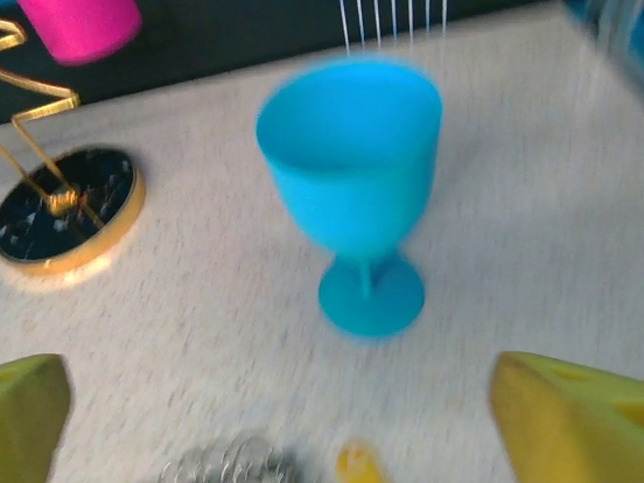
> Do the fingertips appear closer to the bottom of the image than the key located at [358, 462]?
no
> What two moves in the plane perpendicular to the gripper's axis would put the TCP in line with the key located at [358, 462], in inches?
1.9 to the right, 6.9 down
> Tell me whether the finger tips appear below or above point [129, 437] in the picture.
above
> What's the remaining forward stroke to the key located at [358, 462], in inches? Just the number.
4.0
